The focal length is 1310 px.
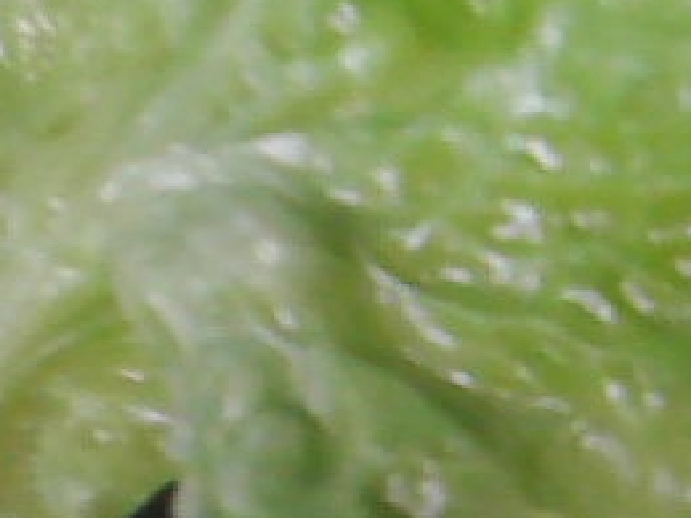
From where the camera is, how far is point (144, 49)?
5.43 inches

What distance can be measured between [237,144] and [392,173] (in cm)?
1.5

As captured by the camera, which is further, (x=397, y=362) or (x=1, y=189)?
(x=1, y=189)

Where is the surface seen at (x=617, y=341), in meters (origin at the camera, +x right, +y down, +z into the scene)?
(0.023, 0.007, 0.108)

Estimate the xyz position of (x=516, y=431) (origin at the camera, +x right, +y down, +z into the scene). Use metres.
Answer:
(0.014, 0.014, 0.105)

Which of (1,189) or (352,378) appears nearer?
(352,378)

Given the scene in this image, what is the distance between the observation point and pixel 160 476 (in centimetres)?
12.1

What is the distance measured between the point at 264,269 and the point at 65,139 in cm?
3.8

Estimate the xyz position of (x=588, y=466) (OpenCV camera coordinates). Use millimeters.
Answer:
(20, 17, 105)

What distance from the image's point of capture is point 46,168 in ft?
0.451

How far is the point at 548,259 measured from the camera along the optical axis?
11.1cm

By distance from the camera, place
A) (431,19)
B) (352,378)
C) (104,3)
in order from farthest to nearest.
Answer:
(104,3), (431,19), (352,378)

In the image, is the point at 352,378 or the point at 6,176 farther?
the point at 6,176

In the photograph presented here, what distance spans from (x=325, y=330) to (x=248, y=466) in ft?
0.041

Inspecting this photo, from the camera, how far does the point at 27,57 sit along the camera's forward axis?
15.0 cm

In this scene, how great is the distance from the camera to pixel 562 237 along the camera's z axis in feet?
0.365

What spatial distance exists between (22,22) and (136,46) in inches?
0.77

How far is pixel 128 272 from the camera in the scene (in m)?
0.114

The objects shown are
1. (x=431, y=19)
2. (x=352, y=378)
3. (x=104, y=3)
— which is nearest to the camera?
(x=352, y=378)

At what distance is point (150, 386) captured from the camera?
0.123 meters

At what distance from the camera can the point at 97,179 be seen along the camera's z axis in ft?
0.423
